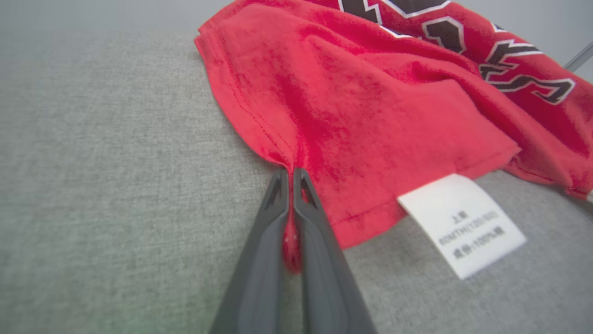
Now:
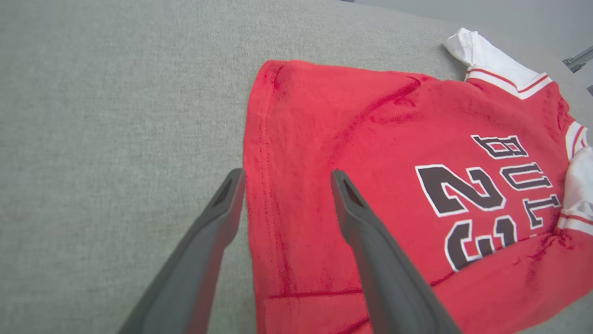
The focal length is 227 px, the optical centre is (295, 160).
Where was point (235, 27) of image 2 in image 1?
[88, 68]
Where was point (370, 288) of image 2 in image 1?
on the gripper
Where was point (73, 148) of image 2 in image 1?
out of view
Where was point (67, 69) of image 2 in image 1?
out of view
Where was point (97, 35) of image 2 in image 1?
out of view
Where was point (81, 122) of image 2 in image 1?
out of view
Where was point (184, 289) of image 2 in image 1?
on the gripper
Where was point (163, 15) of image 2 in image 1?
out of view
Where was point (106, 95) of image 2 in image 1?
out of view
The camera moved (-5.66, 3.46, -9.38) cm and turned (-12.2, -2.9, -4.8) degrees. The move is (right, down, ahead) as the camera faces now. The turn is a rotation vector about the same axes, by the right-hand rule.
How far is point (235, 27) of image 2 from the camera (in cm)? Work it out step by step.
In image 1: (88, 68)
Lens distortion: too large to triangulate
Depth ~ 21.9 cm
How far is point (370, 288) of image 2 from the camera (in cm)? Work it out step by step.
In image 1: it moves with the camera, so can't triangulate
Depth ~ 6.5 cm
